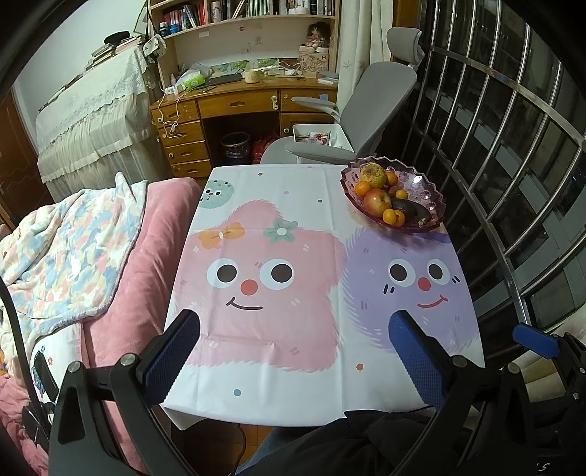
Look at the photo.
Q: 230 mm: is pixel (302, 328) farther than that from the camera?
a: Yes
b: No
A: a
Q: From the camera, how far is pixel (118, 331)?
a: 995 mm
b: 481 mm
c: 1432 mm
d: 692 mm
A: b
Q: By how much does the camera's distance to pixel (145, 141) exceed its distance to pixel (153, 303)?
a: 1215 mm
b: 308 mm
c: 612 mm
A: c
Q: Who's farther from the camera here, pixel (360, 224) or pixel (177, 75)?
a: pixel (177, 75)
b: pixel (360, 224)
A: a
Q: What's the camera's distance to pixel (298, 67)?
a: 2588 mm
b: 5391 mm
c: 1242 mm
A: c
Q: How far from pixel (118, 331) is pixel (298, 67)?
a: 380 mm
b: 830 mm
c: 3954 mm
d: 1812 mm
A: d
